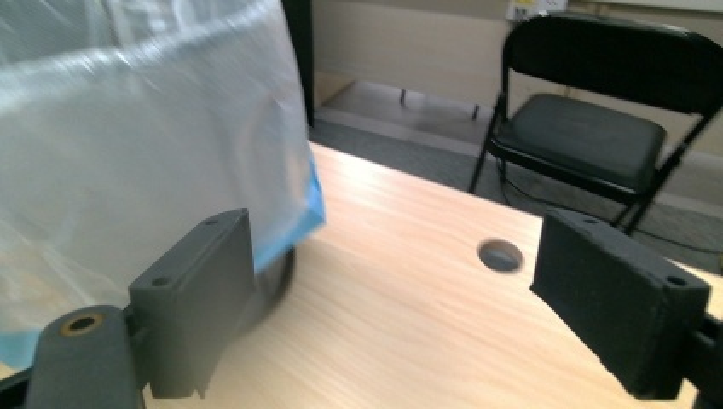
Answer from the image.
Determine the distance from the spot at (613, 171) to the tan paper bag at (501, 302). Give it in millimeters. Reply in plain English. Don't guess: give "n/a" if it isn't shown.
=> n/a
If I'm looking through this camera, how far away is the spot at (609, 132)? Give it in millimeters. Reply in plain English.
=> It's roughly 1068 mm from the lens.
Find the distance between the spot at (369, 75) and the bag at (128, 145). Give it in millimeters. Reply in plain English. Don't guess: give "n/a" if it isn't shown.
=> Just about 1725 mm.
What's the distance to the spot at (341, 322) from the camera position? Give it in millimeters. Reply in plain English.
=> Close to 363 mm.
